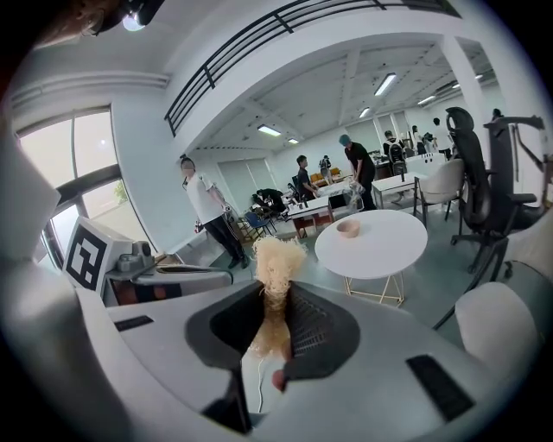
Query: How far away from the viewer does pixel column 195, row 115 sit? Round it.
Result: Pixel column 195, row 115 sits about 1.72 m away.
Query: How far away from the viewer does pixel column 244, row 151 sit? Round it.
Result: Pixel column 244, row 151 sits about 4.92 m away.
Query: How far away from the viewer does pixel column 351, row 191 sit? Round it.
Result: Pixel column 351, row 191 sits about 2.21 m away.
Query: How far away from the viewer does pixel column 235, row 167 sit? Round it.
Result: Pixel column 235, row 167 sits about 4.38 m away.
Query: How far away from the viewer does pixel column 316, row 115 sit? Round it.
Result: Pixel column 316, row 115 sits about 3.66 m away.
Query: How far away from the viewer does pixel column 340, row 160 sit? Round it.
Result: Pixel column 340, row 160 sits about 5.78 m away.
